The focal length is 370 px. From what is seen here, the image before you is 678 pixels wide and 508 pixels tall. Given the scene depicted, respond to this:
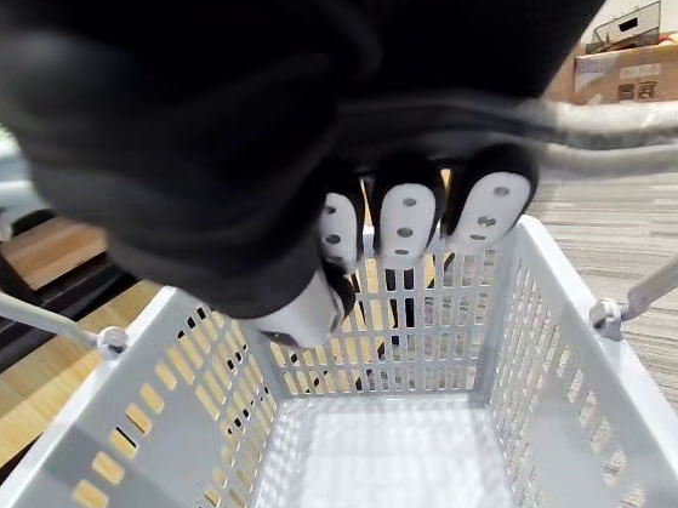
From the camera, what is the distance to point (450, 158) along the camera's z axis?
0.266 ft

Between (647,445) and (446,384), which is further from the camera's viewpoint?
(446,384)

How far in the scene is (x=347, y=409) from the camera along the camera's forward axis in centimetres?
36.6

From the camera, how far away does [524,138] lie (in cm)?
7.5

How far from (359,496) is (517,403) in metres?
0.153

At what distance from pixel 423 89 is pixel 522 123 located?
0.020 m

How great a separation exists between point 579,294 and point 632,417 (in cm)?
6.8

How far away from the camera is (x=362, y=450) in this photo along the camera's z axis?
1.082 feet

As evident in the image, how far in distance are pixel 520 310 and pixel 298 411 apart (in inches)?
9.47

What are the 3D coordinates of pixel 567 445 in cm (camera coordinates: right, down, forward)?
(10.9, 9.2, 16.9)

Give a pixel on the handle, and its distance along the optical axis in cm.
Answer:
(639,119), 7.0 cm

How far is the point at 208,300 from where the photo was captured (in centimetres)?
7.7

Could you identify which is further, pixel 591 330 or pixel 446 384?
pixel 446 384

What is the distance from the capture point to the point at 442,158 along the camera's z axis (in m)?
0.081

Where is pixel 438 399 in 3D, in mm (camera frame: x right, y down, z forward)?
(100, 147, 359)

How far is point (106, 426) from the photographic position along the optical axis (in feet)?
0.549

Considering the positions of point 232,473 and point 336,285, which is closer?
point 336,285

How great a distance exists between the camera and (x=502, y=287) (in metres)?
0.277
